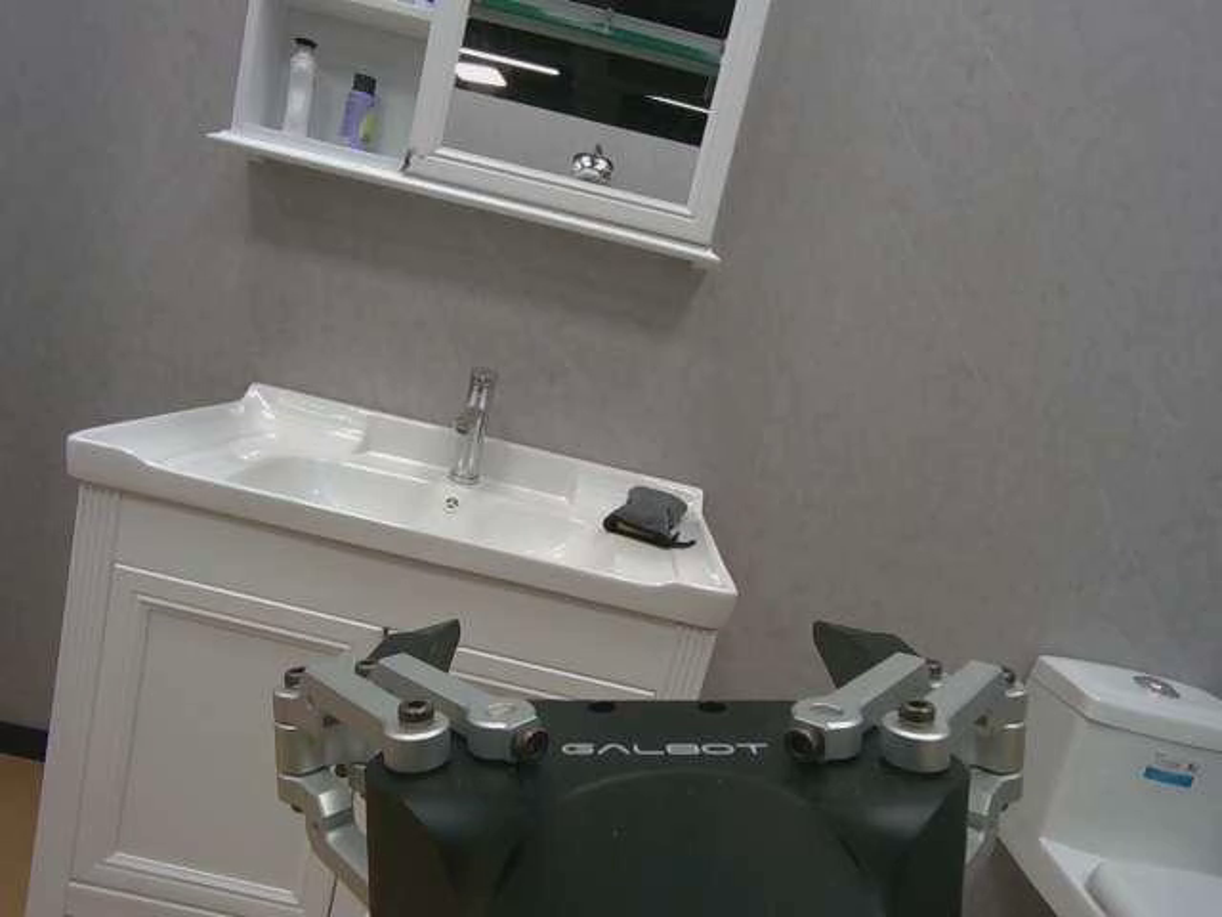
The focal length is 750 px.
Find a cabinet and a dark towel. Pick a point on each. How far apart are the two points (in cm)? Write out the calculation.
Cabinet: pixel (436, 96), depth ≈ 111.5 cm
Dark towel: pixel (650, 512), depth ≈ 118.3 cm
Gap across the image ≈ 71.0 cm
Depth gap = 118.3 - 111.5 = 6.8 cm
Straight-line distance = √(gap across the image² + depth gap²) = √(71.0² + 6.8²) = 71.3 cm
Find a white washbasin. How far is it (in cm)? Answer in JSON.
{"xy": [174, 457], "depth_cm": 94.4}
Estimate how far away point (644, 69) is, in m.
1.12
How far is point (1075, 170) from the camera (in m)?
1.21
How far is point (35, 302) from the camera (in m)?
1.30
